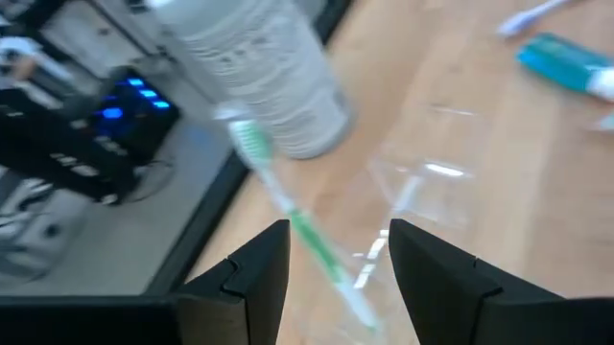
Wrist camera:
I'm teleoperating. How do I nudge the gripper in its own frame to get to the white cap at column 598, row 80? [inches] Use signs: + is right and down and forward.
8.7, -1.7, 6.4

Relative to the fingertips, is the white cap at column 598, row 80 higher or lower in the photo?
higher

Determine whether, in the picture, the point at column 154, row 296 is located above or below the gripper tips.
below

